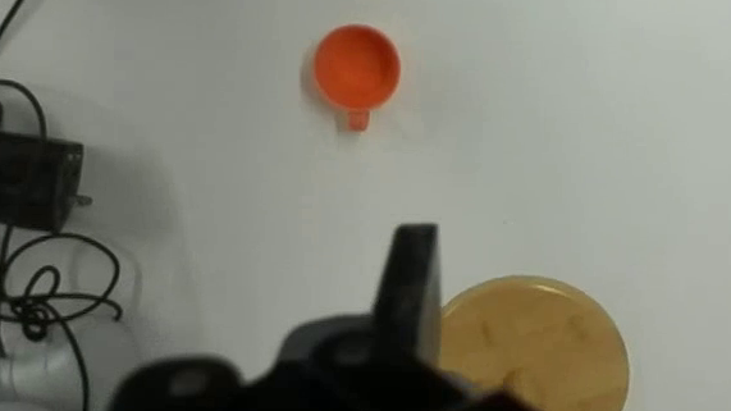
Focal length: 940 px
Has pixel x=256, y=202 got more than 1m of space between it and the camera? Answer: No.
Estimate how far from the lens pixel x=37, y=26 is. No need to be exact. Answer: 0.70m.
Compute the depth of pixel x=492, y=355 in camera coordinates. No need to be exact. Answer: 0.71m.
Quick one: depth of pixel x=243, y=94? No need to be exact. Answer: 0.69m.
